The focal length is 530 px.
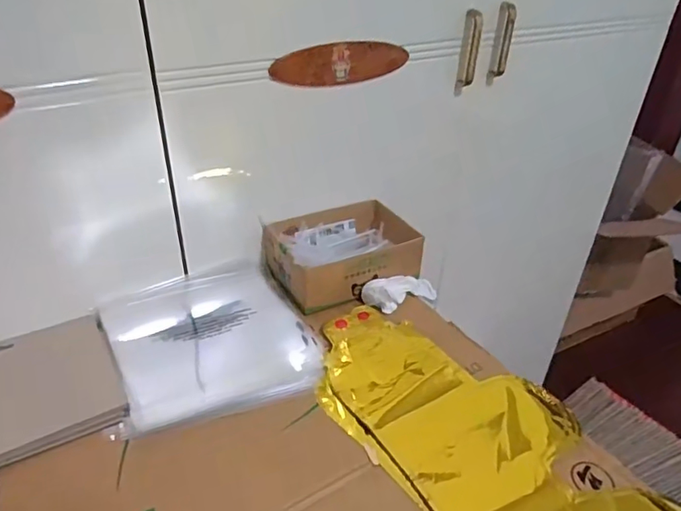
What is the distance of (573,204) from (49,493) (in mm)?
1219

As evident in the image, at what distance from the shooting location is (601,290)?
154.7cm

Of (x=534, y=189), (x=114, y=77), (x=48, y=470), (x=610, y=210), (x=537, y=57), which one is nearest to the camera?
(x=48, y=470)

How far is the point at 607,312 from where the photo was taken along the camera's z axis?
1559 millimetres

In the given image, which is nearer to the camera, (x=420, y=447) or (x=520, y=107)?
(x=420, y=447)

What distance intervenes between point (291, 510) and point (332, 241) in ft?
1.300

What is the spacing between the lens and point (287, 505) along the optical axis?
0.461m

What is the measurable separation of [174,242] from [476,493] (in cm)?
46.6

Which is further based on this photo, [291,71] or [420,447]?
[291,71]

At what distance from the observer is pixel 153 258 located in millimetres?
684

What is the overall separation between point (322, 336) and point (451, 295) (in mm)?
986

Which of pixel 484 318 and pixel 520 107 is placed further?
pixel 484 318

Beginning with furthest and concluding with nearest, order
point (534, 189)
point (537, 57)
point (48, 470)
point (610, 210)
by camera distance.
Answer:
point (610, 210)
point (534, 189)
point (537, 57)
point (48, 470)

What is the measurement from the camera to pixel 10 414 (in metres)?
0.636

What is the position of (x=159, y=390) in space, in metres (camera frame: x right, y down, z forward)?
(-0.252, 0.187, 0.733)

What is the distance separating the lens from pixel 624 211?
1512mm

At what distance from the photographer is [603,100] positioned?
3.753 ft

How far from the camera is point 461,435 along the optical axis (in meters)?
0.512

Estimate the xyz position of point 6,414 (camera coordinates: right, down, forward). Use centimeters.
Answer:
(-40.2, 19.0, 63.3)

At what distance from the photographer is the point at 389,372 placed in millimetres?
573

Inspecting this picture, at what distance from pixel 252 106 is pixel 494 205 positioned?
0.875 m

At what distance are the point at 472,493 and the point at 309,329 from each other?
0.254 metres

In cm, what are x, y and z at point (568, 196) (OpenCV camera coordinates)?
(56.3, -14.6, 129.9)
